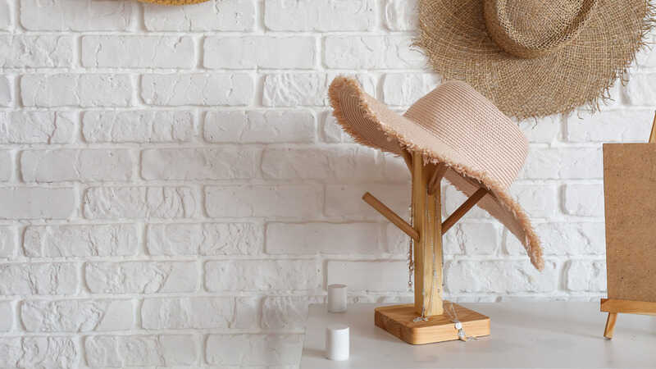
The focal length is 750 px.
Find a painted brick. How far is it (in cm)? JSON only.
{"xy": [321, 164], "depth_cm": 133.8}
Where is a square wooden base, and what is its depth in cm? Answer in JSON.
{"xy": [431, 326], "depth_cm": 108.0}
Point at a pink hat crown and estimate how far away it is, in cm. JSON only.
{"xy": [473, 129], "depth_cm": 108.1}
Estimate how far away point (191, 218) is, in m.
1.34
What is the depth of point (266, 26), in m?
1.33
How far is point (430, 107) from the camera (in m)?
1.11
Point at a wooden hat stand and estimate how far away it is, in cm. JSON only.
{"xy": [428, 263], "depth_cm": 112.9}
